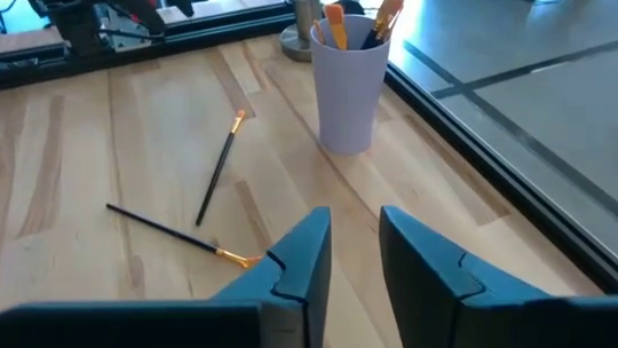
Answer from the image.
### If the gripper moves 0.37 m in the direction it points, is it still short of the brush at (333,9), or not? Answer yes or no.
no

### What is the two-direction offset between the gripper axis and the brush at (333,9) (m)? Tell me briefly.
Move 0.006 m left and 0.065 m up.

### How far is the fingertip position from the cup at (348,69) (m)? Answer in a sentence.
The distance separating the cup at (348,69) from the fingertips is 0.248 m.

